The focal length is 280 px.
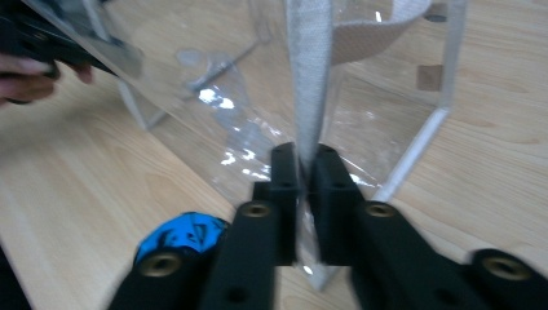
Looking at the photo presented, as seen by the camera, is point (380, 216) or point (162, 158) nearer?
point (380, 216)

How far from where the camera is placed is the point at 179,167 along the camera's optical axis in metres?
0.27

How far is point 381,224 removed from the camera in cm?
6.9

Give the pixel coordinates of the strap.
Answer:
(309, 78)

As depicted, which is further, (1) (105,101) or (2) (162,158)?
(1) (105,101)

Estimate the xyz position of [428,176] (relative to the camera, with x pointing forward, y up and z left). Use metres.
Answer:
(0.229, -0.017, -0.128)

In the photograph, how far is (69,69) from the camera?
1.369 ft

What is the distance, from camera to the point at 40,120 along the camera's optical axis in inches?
13.84

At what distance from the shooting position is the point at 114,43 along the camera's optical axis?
0.23 metres

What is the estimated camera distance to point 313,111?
9.3 centimetres

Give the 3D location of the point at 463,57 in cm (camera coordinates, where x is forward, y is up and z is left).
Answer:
(30.7, 10.9, -21.0)

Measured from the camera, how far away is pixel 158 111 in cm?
32.6

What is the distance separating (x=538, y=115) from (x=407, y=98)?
0.11 m

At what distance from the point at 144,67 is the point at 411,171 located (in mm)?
245

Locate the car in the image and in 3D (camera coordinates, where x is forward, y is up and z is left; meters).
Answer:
(180,235), at (0.206, -0.059, 0.068)

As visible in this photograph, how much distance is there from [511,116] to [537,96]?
0.04m

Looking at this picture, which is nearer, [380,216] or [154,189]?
[380,216]

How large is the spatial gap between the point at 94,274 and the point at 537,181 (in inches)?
13.87

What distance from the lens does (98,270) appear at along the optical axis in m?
0.22
